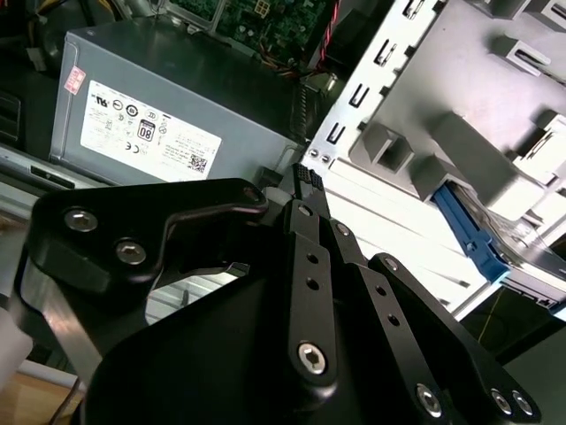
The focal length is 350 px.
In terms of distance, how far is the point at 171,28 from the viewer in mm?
266

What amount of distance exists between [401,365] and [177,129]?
0.576ft

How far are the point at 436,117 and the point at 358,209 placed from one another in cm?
12.9

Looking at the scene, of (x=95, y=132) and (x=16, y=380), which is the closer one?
(x=95, y=132)

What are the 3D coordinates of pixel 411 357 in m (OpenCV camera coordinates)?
(0.028, 0.031, 0.075)

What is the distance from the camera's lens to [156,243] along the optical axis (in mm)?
77

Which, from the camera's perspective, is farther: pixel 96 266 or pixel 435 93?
pixel 435 93

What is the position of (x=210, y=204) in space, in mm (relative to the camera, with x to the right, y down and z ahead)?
(-20, -2, 100)

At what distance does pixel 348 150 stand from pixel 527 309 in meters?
1.704

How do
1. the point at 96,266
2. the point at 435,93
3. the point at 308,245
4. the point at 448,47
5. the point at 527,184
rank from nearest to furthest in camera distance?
the point at 96,266
the point at 308,245
the point at 527,184
the point at 448,47
the point at 435,93

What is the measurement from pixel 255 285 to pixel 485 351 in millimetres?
65

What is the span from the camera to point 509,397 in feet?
0.264

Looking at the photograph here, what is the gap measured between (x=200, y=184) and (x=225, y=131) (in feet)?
0.338

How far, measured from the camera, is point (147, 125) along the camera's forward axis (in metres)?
0.202

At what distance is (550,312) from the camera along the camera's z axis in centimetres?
27.0

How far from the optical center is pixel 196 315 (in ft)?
0.235

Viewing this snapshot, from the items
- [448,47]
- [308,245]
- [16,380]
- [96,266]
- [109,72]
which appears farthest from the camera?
[16,380]

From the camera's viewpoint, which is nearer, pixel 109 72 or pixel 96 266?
pixel 96 266

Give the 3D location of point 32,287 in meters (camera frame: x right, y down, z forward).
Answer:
(-0.053, 0.016, 0.073)

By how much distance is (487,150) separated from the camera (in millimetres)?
265

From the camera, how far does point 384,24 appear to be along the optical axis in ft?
0.506

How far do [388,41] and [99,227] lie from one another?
5.73 inches

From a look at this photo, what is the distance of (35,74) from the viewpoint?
320 millimetres
